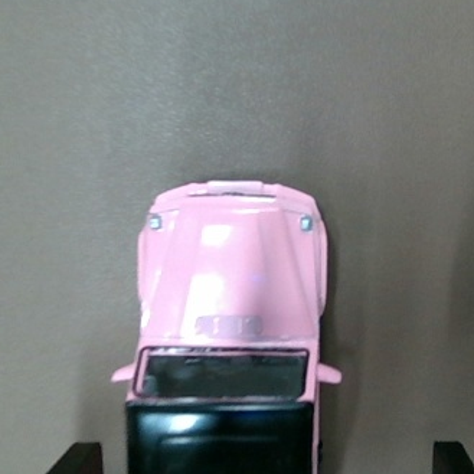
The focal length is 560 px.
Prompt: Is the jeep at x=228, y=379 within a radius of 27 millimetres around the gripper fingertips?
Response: No.

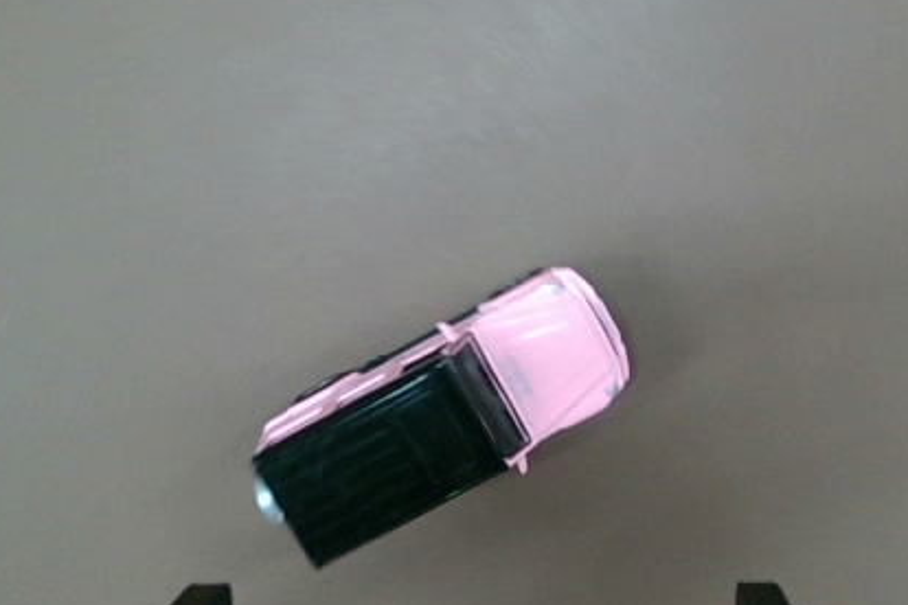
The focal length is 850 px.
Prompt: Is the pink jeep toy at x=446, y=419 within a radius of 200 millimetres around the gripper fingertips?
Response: Yes.

